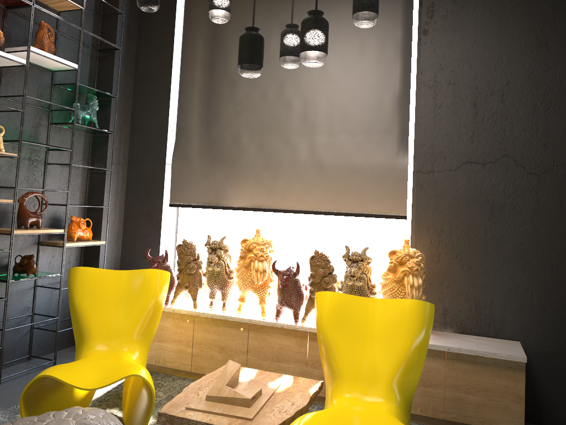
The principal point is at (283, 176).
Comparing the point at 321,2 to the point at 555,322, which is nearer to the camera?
the point at 555,322

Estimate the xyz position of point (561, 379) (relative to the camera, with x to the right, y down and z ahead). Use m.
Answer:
(1.82, 1.32, 3.20)

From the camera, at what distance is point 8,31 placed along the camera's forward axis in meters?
3.73

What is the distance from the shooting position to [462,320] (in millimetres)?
3435

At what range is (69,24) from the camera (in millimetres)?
4289

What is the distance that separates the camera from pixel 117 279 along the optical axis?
3.23 metres

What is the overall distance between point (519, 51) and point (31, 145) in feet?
12.1

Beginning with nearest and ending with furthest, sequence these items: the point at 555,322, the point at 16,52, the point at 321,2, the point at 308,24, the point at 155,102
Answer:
1. the point at 308,24
2. the point at 555,322
3. the point at 16,52
4. the point at 321,2
5. the point at 155,102

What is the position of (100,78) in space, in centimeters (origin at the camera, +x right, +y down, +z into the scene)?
(-172, -93, 462)

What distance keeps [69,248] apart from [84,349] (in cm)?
157

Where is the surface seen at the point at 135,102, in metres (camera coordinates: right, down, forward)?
(-1.46, -0.74, 4.82)

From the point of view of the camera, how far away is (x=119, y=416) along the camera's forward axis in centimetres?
301

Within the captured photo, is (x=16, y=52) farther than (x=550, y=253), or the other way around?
(x=16, y=52)

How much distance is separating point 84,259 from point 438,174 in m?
3.20

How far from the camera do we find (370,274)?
3.35 metres

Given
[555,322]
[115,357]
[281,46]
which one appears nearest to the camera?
[281,46]

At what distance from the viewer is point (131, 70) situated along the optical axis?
482 cm

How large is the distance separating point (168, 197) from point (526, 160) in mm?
3098

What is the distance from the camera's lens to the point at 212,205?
445cm

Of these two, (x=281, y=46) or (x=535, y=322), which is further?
(x=535, y=322)

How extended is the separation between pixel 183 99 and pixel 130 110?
0.59 m

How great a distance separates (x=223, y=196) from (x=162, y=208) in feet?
2.13

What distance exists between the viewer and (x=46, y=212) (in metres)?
4.10
